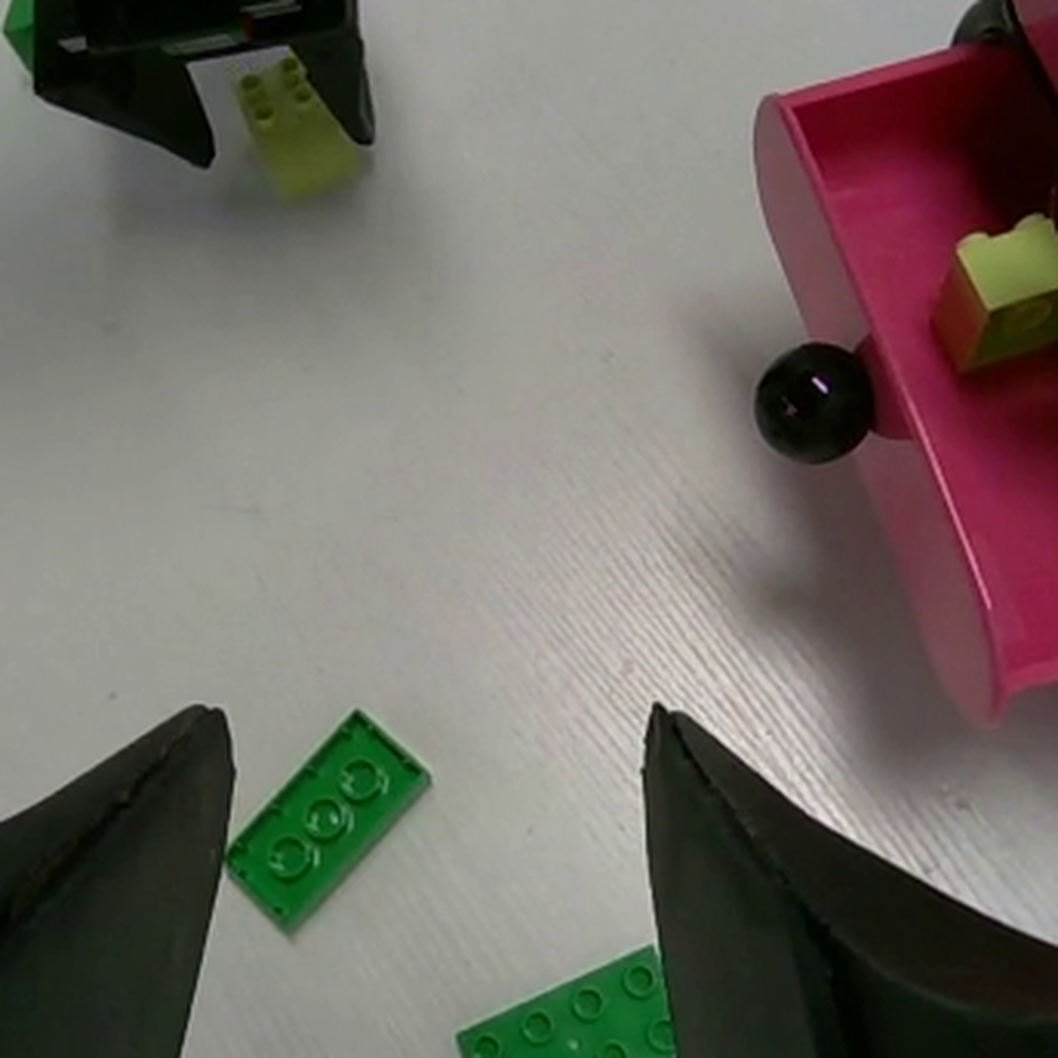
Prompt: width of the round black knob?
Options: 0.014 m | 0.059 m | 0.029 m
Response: 0.029 m

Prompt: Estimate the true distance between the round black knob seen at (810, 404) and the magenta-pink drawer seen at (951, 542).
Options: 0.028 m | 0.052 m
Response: 0.052 m

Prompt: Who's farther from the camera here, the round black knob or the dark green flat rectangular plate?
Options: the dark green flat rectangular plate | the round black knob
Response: the dark green flat rectangular plate

